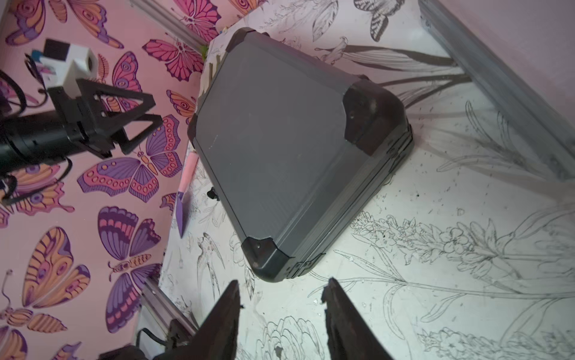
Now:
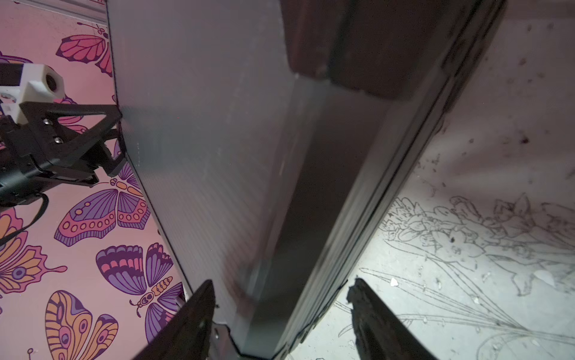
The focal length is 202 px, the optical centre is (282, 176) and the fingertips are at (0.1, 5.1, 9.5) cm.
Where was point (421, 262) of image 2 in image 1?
[368, 247]
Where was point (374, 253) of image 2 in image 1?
[344, 241]
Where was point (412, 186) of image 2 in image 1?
[371, 206]
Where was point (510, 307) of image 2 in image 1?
[401, 270]
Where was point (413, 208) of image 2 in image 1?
[369, 218]
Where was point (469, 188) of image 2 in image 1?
[395, 212]
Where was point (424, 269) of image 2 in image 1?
[368, 251]
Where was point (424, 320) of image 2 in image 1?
[362, 281]
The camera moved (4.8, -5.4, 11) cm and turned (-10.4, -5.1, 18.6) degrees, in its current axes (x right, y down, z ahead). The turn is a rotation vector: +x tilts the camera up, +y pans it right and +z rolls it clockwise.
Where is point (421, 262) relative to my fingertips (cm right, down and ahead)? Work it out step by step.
Match in image 1: (368, 247)
Lens distortion: small
With the camera's turn undone = (368, 247) rotated by (10.4, 5.1, -18.6) degrees = (399, 177)
Parallax in y = 177 - 262 = -85 px
Pixels from centre = 177 - 176 = 1 px
Depth = (focal length * move down - pixels from centre * move ahead) / parallax = (202 * (-5.4) - 1 * 11) / (-85) = (-1090.8 - 11) / (-85) = -1101.8 / (-85) = 13.0 cm
Right of the camera ~ 9.0 cm
Down from the camera ~ 5.1 cm
From the fingertips = (right, down, depth) - fingertips = (9.0, 5.1, 13.0) - (0.1, 5.1, 9.5) = (8.9, 0.0, 3.5) cm
Between the fingers? no
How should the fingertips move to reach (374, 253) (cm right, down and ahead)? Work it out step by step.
Match in image 1: (344, 241)
Lens distortion: small
With the camera's turn undone = (344, 241) rotated by (10.4, 5.1, -18.6) degrees = (374, 179)
Parallax in y = 179 - 253 = -74 px
Pixels from centre = 179 - 176 = 3 px
Depth = (focal length * move down - pixels from centre * move ahead) / parallax = (202 * (-5.4) - 3 * 11) / (-74) = (-1090.8 - 33) / (-74) = -1123.8 / (-74) = 15.2 cm
Right of the camera ~ 6.9 cm
Down from the camera ~ 5.4 cm
From the fingertips = (right, down, depth) - fingertips = (6.9, 5.4, 15.2) - (0.1, 5.1, 9.5) = (6.8, 0.3, 5.7) cm
Between the fingers? no
